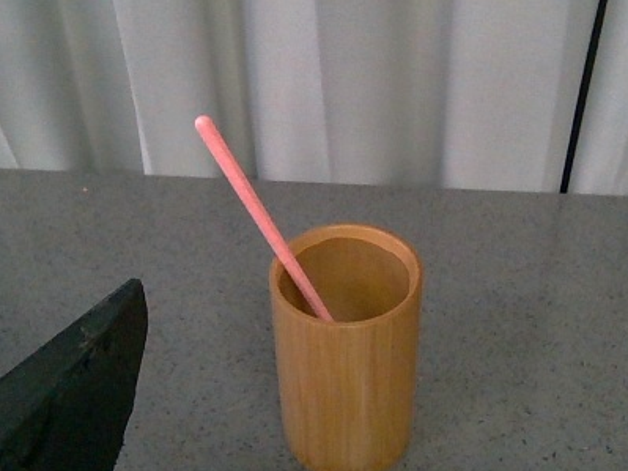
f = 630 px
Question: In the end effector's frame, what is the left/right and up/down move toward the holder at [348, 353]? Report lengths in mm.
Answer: 5 to the left / 164 down

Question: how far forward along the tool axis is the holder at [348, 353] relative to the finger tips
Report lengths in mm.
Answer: 139

